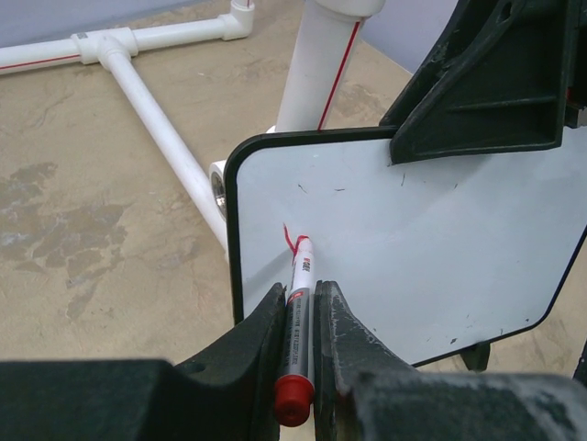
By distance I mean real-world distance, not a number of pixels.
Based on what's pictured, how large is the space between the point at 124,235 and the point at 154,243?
0.03 metres

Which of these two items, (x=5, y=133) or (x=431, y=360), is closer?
(x=431, y=360)

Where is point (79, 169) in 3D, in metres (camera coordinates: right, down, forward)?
(-0.213, -0.051, 0.413)

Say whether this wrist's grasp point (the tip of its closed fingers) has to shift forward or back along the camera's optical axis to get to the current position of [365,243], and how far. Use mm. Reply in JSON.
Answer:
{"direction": "forward", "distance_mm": 87}

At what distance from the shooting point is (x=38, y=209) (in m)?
0.38

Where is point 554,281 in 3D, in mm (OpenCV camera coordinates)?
(235, 55, 332)

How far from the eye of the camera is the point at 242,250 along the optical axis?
0.684 feet

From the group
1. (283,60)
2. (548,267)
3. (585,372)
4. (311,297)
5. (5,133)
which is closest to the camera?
(311,297)

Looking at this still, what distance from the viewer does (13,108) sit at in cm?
44.5

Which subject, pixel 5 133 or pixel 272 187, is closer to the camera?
pixel 272 187

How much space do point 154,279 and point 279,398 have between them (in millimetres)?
304

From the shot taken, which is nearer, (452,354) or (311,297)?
(311,297)

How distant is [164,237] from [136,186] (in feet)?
0.23

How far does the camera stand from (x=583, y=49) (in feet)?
0.54

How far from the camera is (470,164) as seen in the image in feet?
0.76

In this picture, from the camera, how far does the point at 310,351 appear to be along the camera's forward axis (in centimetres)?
8.2

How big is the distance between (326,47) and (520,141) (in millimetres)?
106

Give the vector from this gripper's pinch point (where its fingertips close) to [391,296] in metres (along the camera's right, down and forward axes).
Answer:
(0.062, 0.027, 0.120)

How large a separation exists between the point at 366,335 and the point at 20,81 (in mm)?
530

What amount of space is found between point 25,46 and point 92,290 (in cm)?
30.8

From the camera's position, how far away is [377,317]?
0.901ft

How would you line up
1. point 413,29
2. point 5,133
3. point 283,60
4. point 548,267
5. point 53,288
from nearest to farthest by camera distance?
point 548,267, point 53,288, point 5,133, point 283,60, point 413,29

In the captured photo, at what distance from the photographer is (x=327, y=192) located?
209 millimetres

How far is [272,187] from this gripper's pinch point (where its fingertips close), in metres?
0.07

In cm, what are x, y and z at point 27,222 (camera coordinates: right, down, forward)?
(-23.6, 0.2, 37.0)

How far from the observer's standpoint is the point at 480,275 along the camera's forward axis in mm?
291

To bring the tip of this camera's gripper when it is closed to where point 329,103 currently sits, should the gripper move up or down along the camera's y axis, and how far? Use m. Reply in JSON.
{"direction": "up", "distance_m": 0.080}
